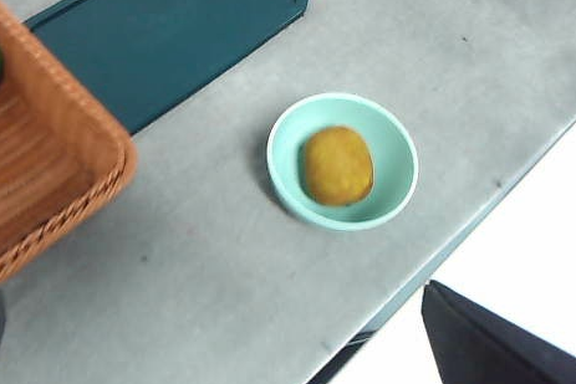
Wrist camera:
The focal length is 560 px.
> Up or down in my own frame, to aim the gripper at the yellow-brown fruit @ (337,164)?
down
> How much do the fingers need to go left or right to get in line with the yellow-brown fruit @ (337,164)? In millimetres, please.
right by 98
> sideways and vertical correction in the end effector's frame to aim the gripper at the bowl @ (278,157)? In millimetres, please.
right by 53, then down by 95
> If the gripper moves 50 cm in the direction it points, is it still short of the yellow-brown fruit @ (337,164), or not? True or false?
False
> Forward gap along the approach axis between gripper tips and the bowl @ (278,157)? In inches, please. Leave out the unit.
13.9
